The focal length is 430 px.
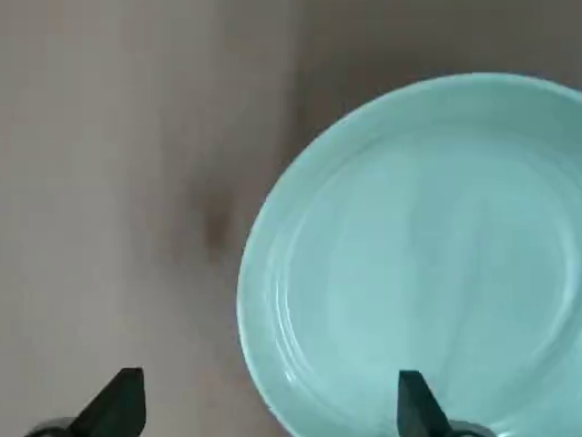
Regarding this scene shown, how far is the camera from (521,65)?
0.194 metres

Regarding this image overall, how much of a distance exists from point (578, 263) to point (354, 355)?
0.119 meters

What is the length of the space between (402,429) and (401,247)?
9.6 centimetres

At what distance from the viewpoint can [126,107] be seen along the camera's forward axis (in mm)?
198

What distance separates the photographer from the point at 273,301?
0.675 feet

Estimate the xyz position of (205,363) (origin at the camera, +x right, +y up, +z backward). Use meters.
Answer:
(-0.045, -0.076, -0.224)

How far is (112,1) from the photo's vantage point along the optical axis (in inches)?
7.43

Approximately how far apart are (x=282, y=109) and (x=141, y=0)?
2.97 inches

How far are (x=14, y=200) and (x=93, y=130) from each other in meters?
0.053

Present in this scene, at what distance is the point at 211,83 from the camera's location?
196 mm

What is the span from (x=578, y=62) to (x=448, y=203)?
0.277 feet

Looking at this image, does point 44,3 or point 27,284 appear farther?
point 27,284

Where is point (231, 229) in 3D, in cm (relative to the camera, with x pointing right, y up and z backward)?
(-2.9, -0.5, -21.0)

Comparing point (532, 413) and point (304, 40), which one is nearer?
point (304, 40)

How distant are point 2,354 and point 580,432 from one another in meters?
0.298

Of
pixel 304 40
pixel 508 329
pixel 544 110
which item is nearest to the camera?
pixel 544 110

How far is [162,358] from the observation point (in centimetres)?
22.4

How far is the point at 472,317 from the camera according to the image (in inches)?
8.40

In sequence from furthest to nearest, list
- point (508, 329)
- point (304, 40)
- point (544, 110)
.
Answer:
1. point (508, 329)
2. point (304, 40)
3. point (544, 110)

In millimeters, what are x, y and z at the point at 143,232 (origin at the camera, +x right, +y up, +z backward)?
(-72, -7, -210)

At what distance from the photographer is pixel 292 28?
191 millimetres

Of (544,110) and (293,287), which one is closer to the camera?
(544,110)

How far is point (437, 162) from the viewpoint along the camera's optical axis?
200 mm
